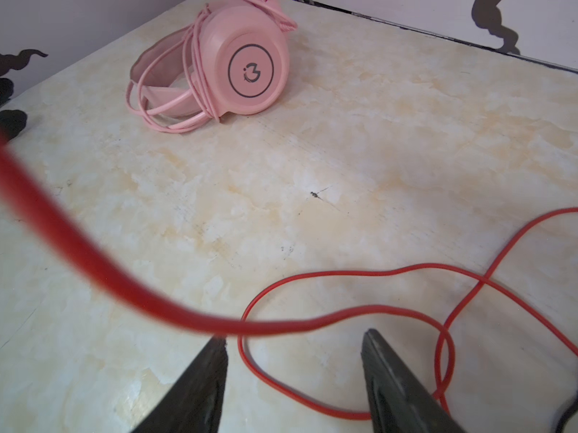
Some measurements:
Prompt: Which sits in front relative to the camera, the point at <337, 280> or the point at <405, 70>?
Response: The point at <337, 280>.

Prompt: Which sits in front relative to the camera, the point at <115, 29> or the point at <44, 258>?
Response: The point at <44, 258>.

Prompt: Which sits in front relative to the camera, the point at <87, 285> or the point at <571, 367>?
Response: The point at <571, 367>.

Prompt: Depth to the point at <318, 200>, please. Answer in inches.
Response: 9 in.

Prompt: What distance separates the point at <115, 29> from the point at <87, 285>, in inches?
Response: 22 in.

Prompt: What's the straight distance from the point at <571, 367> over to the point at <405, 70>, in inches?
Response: 12 in.

